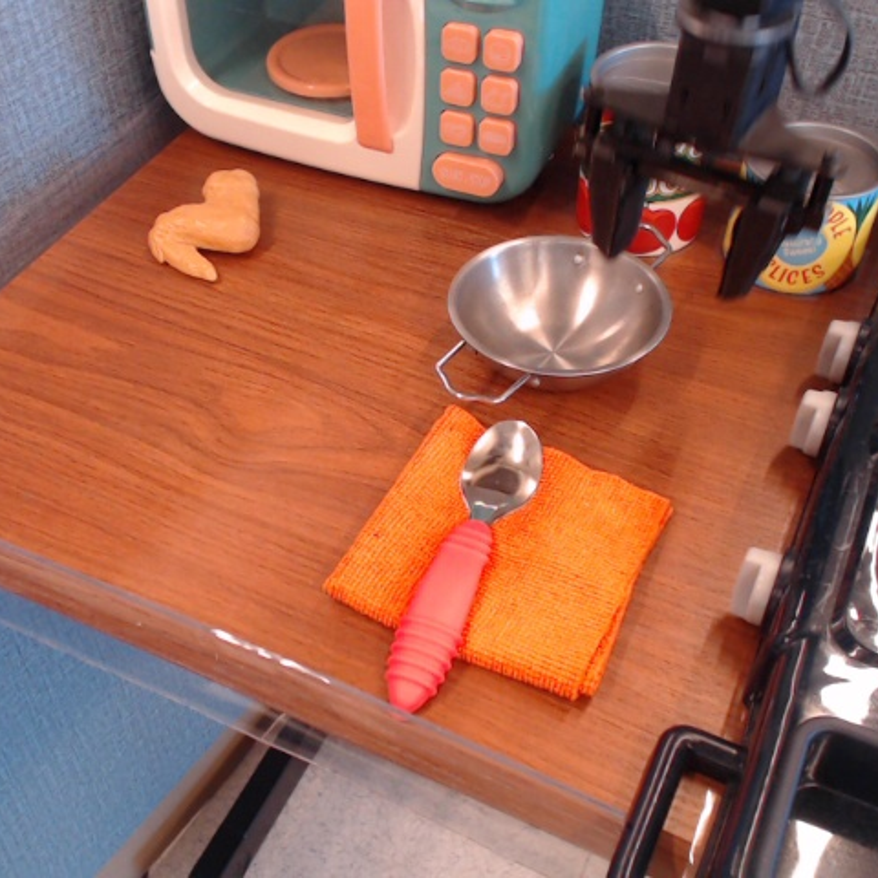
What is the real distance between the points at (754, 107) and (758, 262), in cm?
5.7
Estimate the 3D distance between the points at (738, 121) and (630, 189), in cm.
5.9
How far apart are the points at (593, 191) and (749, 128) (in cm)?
6.5
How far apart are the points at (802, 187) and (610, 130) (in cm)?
7.7
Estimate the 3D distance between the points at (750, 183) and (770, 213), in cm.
2.1
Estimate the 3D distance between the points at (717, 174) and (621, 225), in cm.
4.6
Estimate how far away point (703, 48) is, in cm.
39.1
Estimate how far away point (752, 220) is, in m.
0.416
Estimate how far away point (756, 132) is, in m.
0.417
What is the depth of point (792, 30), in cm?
40.9
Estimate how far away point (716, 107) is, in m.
0.402
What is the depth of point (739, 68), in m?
0.388
